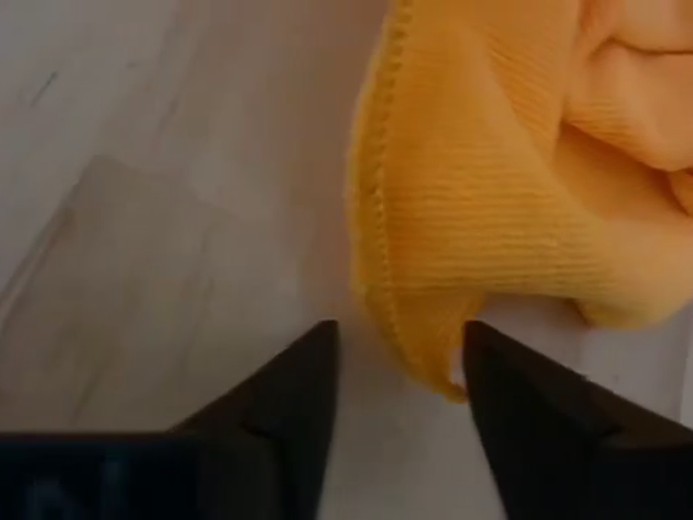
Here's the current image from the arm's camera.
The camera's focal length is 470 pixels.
Query: If I'm looking through this camera, how far away is the spot at <220, 136>? Roughly is fine.
Result: 10 centimeters.
Query: I need to know which is nearer the camera, the spot at <498, 46> or the spot at <677, 344>.
Result: The spot at <498, 46>.
Query: Find the depth of the spot at <607, 191>. Roughly is fine.
Result: 12 centimeters.
Query: Using depth, how far is the spot at <498, 46> from the spot at <586, 319>? Roughly is fine.
Result: 8 centimeters.
Query: ok so the spot at <586, 319> and the spot at <312, 178>, which one is further away from the camera in this shot
Result: The spot at <586, 319>.
